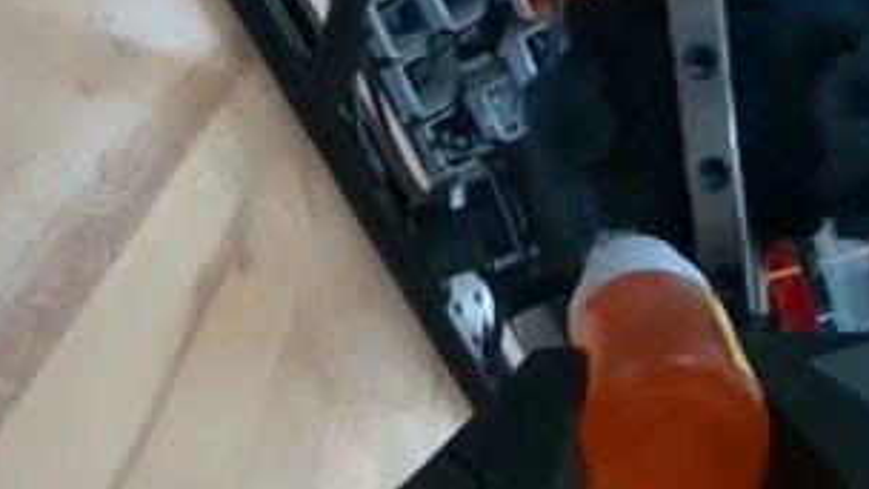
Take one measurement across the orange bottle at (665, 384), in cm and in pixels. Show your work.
Physical span ≈ 1.6 cm
Endpoints: (583, 392), (754, 376)
Span in pixels = sqrt((754 - 583)^2 + (392 - 376)^2) = 172 px
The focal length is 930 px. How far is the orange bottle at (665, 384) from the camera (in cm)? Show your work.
Depth = focal length * physical span / span in pixels = 930 * 1.6 / 172 = 8.7 cm
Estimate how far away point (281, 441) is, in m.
0.407
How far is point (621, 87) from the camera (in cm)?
16.9
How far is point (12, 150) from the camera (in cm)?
31.1
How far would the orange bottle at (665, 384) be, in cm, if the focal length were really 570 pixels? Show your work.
Depth = focal length * physical span / span in pixels = 570 * 1.6 / 172 = 5.3 cm
